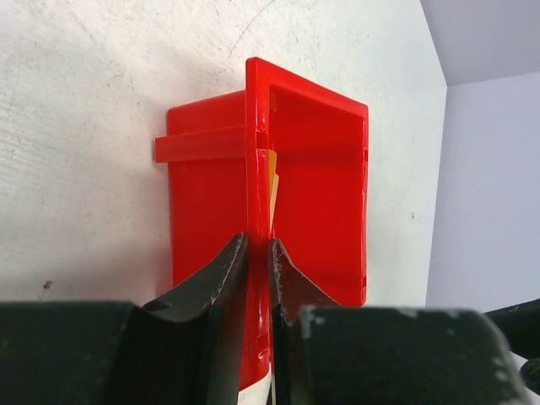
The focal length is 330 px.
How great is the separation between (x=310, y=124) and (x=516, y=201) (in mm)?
715

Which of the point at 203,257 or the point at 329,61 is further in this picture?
the point at 329,61

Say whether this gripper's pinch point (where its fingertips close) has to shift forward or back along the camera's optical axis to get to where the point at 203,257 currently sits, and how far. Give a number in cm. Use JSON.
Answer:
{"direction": "forward", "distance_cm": 3.3}

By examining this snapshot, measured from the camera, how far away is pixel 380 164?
477 mm

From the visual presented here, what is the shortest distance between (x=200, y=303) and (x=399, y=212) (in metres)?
0.536

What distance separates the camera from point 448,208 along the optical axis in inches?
31.37

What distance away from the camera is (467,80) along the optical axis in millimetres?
835

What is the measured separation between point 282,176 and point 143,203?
11.0 centimetres

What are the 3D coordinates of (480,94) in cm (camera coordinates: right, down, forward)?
(53.1, -28.1, 82.1)

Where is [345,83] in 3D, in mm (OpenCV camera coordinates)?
(88, -140, 376)

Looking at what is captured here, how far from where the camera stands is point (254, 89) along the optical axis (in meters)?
0.143

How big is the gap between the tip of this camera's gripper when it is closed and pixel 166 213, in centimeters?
7.3

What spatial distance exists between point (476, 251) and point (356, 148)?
2.209ft

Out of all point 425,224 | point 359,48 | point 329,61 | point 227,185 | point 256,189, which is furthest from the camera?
point 425,224

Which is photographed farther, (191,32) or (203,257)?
(191,32)

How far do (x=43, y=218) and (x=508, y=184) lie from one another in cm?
87.5

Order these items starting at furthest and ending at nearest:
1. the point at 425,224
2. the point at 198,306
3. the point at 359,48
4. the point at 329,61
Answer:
the point at 425,224 → the point at 359,48 → the point at 329,61 → the point at 198,306

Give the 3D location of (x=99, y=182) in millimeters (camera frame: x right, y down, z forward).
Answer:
(-84, -12, 164)

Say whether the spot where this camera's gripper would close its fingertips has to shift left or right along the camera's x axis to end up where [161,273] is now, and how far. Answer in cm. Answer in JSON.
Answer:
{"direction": "left", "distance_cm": 5.8}

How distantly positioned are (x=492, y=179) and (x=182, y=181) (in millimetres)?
807

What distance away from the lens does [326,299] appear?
0.082 m

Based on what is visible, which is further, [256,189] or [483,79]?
[483,79]

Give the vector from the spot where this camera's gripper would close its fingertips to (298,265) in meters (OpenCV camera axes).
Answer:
(0.028, 0.027, 0.102)

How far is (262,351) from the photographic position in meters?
0.148

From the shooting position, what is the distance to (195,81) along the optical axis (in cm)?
20.8

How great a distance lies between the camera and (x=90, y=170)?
160mm

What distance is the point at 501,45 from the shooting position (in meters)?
0.703
